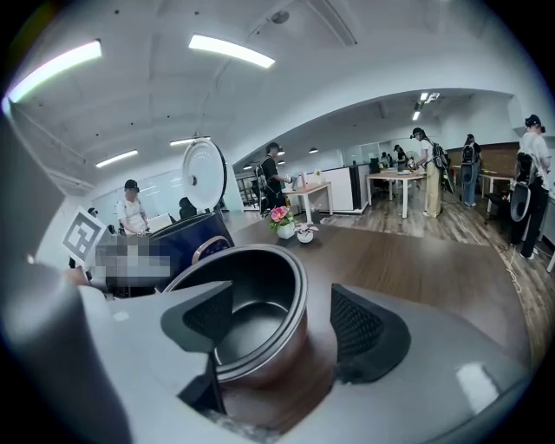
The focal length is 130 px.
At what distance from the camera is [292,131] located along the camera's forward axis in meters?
2.78

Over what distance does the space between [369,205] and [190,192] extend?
335.6 cm

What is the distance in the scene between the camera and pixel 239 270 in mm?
265

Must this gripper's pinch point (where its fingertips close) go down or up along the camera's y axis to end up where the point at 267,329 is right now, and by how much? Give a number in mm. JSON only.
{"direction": "down", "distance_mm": 159}

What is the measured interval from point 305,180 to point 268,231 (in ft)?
5.88

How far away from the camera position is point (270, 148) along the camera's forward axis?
6.703 feet

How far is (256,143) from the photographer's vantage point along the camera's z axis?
11.705 ft

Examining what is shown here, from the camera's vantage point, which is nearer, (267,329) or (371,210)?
(267,329)

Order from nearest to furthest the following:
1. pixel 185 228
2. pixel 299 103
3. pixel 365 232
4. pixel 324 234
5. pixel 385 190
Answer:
pixel 185 228, pixel 365 232, pixel 324 234, pixel 299 103, pixel 385 190

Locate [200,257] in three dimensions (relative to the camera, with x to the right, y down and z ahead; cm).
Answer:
(-18.2, 8.6, 26.8)

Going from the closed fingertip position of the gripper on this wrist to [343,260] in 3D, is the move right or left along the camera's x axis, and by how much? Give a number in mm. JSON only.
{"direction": "right", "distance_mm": 189}

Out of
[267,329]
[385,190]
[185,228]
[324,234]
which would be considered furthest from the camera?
[385,190]

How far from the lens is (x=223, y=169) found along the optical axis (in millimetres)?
368

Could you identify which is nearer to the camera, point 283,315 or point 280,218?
point 283,315

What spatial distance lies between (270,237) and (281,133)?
317.1cm

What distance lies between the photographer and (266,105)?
2.72 meters

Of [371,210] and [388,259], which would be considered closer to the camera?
[388,259]

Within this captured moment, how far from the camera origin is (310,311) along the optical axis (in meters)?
0.23

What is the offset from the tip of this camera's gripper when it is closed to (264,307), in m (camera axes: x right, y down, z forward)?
(-0.027, 0.142, 0.155)

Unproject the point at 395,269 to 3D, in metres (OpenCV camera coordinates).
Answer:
(0.286, 0.121, 0.251)

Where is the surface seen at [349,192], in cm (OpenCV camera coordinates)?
(134.9, -55.8, 237.1)

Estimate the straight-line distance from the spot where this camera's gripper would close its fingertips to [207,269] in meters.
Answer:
0.20

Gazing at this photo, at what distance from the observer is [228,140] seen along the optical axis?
4.31m

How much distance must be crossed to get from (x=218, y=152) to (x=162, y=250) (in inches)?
12.26

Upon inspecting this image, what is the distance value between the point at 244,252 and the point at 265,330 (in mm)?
162

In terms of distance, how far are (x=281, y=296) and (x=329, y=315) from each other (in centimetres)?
10.2

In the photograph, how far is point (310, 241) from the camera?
0.50 metres
